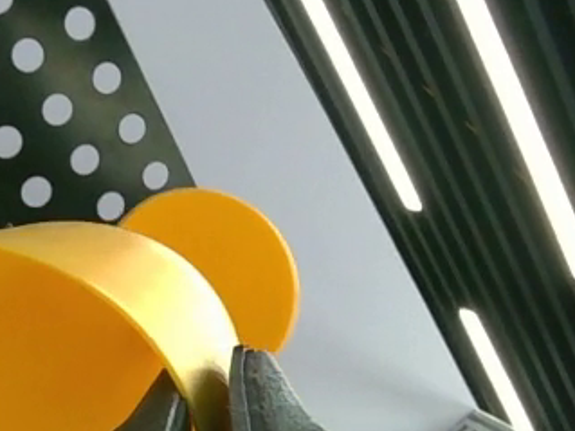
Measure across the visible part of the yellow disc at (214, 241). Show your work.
True span ≈ 6.5 cm
Endpoints: (166, 193), (294, 320)
Apparent span = √((294 - 166)² + (320 - 193)²) = 180 px
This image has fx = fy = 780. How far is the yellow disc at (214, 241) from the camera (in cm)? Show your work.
Depth = focal length · true span / apparent span = 780 · 6.5 / 180 = 28.2 cm
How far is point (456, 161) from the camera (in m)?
2.85
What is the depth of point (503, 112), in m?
2.44
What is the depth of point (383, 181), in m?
3.42
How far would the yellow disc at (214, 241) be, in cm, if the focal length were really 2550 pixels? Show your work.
Depth = focal length · true span / apparent span = 2550 · 6.5 / 180 = 92.1 cm
